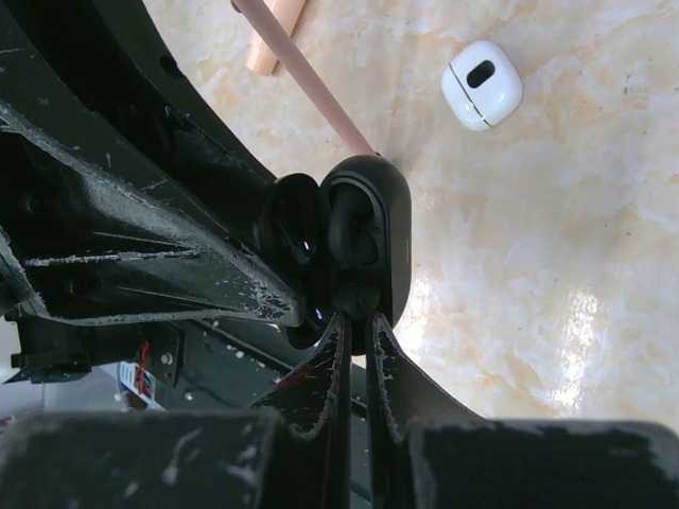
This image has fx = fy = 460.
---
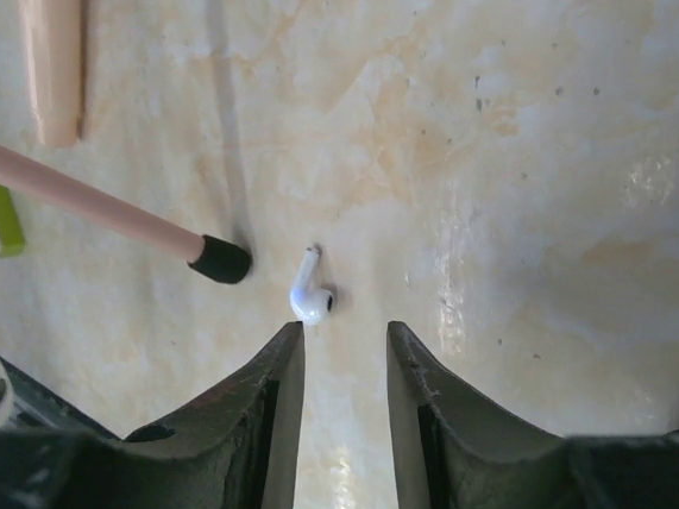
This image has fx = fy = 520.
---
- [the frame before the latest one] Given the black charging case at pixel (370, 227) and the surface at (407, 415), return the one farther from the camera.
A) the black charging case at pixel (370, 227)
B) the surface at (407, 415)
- A) the black charging case at pixel (370, 227)
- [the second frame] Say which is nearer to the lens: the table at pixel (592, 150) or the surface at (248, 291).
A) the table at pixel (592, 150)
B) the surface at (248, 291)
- A) the table at pixel (592, 150)
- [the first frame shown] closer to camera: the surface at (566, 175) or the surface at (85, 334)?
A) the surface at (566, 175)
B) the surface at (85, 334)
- A) the surface at (566, 175)
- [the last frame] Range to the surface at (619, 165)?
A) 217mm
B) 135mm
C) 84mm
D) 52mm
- B) 135mm
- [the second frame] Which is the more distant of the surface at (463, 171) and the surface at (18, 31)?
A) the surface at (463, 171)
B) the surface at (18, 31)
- B) the surface at (18, 31)
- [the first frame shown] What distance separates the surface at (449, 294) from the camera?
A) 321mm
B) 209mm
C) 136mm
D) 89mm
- A) 321mm
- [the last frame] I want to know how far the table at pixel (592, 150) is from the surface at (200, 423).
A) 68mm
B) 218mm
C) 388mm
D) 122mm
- D) 122mm
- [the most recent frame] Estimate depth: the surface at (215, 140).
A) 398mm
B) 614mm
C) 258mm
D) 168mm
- C) 258mm
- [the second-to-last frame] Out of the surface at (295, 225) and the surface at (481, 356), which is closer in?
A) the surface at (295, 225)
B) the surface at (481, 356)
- A) the surface at (295, 225)
